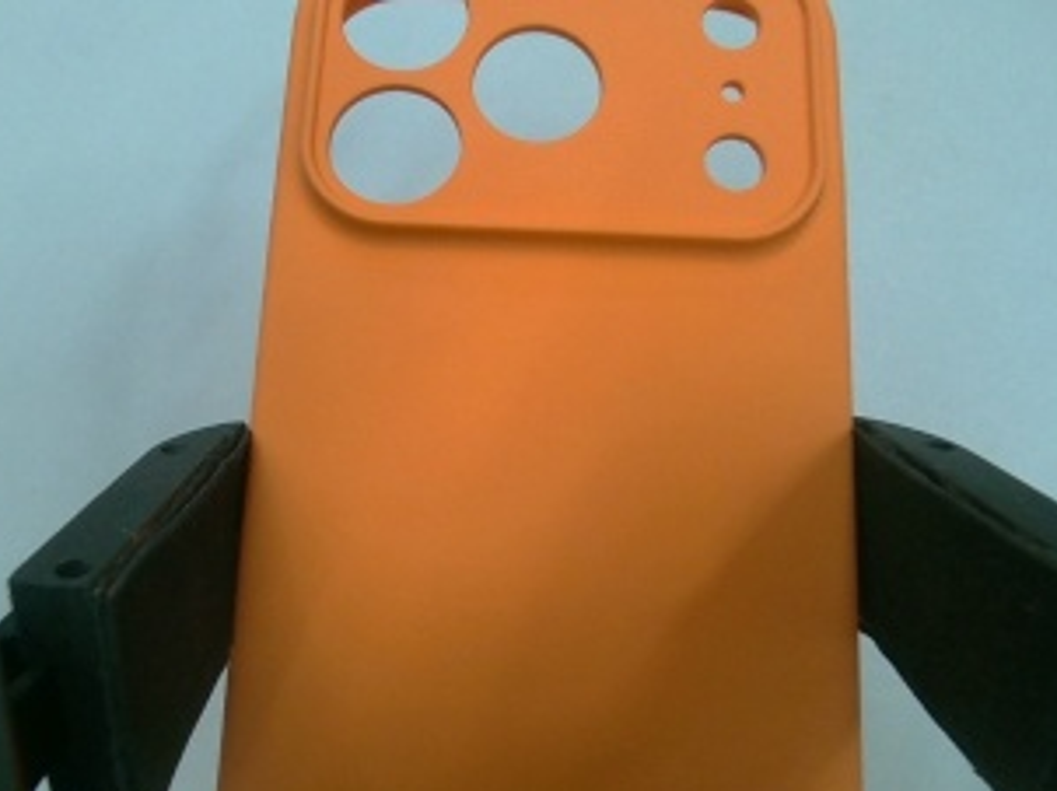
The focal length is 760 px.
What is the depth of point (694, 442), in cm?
8.2
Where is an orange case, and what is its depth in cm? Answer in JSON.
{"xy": [544, 645], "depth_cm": 7.9}
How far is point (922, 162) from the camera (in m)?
0.185
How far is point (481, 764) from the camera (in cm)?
7.7
